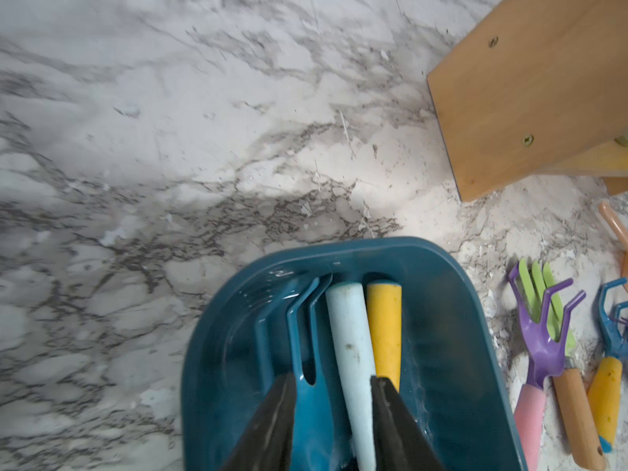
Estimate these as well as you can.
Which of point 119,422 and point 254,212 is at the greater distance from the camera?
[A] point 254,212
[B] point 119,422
A
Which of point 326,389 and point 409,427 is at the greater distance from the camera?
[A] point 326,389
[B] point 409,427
A
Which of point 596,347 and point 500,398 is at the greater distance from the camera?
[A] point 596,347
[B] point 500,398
A
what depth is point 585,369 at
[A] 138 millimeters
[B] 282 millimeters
B
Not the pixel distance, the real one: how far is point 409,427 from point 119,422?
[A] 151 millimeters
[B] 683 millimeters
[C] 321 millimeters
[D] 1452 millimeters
A
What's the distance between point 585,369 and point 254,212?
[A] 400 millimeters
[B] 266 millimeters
A
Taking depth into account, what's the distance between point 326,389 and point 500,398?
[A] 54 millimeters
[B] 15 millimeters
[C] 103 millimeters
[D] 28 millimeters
C
